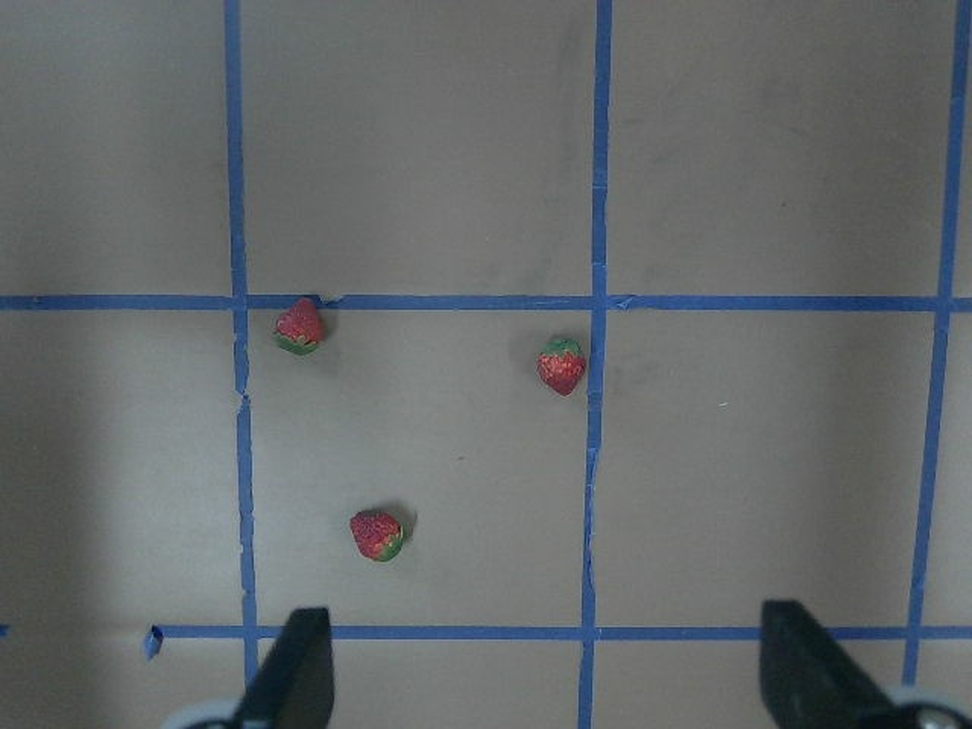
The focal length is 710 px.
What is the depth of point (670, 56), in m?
0.455
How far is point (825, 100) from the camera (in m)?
0.459
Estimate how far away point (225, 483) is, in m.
0.491
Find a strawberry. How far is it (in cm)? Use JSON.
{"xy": [562, 363], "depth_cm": 45.1}
